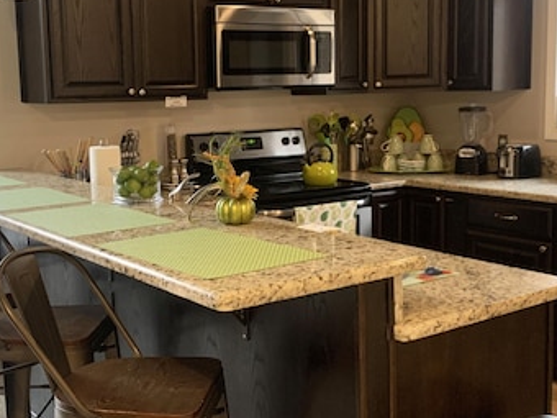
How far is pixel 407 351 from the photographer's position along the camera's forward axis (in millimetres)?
1792

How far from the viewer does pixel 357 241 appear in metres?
1.92

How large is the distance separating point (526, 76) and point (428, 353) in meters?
3.05

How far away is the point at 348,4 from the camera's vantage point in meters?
4.53

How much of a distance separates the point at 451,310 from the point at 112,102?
2.67 metres

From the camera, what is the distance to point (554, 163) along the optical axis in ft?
14.5

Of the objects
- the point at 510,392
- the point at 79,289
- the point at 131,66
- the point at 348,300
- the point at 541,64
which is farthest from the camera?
the point at 541,64

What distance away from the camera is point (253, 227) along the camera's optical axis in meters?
2.16

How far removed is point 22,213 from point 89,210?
21 centimetres

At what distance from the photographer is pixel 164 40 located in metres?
3.87

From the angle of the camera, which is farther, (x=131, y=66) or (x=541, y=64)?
(x=541, y=64)

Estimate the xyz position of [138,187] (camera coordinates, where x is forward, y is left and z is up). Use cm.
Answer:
(270, 49, 7)

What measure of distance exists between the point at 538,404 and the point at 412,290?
0.48 m

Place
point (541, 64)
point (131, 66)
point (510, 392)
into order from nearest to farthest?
point (510, 392), point (131, 66), point (541, 64)

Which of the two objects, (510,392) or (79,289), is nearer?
(510,392)

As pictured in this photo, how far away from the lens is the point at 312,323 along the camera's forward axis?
1.81m

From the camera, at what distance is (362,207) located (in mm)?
4305

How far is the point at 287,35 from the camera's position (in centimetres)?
426

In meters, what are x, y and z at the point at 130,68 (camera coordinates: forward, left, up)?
(3.78, 0.73, 0.69)

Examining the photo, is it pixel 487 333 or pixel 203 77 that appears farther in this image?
pixel 203 77

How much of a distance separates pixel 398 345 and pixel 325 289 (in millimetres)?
297

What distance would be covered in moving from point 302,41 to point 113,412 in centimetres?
303

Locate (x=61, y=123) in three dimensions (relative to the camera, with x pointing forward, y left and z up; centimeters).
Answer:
(395, 111, 44)
